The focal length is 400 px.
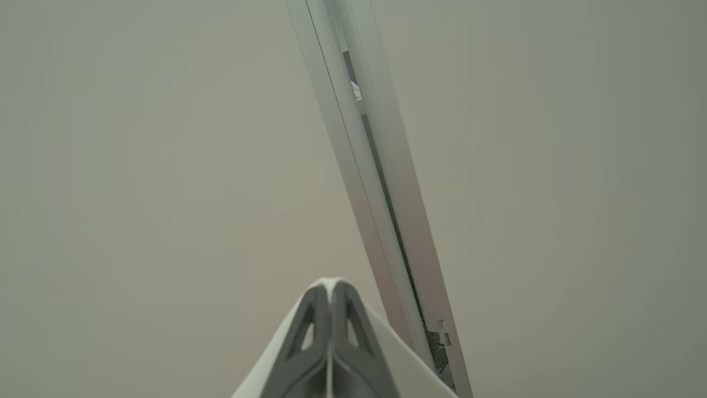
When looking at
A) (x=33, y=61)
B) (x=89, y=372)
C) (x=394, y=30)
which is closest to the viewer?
(x=394, y=30)

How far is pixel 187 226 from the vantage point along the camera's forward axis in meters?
0.41

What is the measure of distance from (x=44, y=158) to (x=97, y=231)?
0.09 meters

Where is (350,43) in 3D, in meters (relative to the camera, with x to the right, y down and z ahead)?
(-0.004, -0.123, 0.343)

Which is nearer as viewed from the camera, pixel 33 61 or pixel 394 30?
pixel 394 30

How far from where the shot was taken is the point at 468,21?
34.5 cm

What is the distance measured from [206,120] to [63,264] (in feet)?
0.82

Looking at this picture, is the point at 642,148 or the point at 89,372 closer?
the point at 642,148

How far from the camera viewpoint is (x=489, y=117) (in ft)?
1.17

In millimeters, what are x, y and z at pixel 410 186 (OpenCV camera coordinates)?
(49, -10, 365)

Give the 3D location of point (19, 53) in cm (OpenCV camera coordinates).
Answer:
(-32.6, -14.3, 38.5)

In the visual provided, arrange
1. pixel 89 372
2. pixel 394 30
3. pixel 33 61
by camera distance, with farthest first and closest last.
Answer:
pixel 89 372 > pixel 33 61 > pixel 394 30

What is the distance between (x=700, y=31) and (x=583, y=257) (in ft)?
0.65

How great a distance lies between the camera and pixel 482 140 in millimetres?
359

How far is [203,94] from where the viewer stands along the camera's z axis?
380 mm

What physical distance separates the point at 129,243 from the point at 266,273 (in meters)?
0.16

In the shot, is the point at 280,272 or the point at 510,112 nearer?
the point at 510,112

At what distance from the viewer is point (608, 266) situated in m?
0.37

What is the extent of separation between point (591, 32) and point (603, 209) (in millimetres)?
144

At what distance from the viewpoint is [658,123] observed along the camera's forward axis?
35.4 centimetres

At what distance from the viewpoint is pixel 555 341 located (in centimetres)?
39.1

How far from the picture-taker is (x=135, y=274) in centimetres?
43.0

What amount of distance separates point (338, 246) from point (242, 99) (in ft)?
0.54
